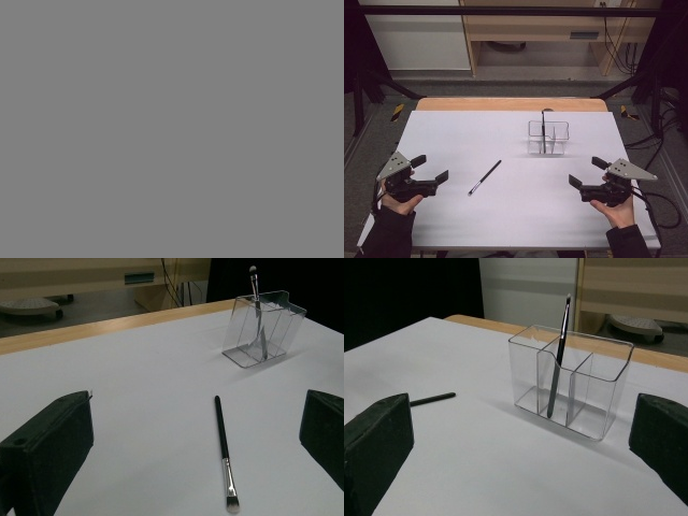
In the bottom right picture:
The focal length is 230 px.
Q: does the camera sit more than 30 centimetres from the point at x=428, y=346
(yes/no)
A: yes
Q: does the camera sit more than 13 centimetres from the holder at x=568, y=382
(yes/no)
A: yes
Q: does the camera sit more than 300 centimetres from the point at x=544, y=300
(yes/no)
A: no
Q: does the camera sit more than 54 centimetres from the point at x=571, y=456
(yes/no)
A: no
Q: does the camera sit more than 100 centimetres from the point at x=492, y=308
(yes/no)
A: yes
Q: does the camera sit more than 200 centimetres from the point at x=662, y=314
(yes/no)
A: no
